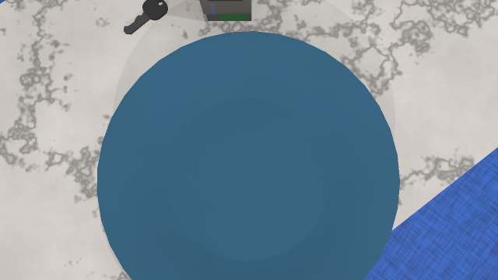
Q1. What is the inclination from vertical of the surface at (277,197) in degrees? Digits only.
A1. 90

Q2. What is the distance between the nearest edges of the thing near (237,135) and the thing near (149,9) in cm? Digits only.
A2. 4.5

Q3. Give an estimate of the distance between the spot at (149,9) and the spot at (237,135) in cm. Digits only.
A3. 12.6

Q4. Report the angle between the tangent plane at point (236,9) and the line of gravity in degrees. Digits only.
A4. 0

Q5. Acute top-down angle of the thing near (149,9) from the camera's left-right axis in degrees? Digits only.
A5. 41

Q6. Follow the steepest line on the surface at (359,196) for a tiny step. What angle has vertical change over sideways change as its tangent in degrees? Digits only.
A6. 28

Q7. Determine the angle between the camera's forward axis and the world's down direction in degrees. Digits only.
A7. 10

